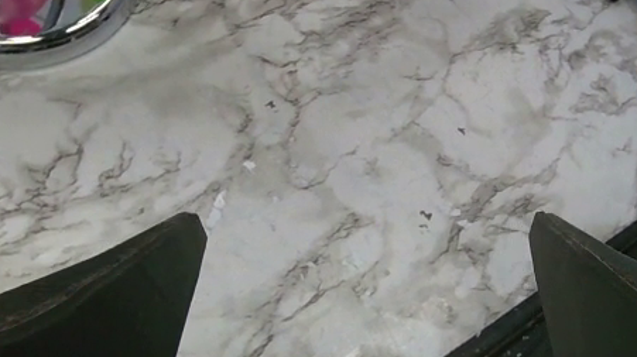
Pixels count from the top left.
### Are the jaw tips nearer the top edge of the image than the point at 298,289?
Yes.

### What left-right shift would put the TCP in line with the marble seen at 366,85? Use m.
The side-to-side move that centers the gripper on the marble seen at 366,85 is 0.012 m left.

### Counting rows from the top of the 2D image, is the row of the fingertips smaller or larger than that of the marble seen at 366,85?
The row number is larger for the fingertips.

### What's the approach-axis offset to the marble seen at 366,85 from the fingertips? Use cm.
Ignoring sideways offset, the marble seen at 366,85 is ahead of the fingertips along the gripper's pointing direction by 23.0 cm.

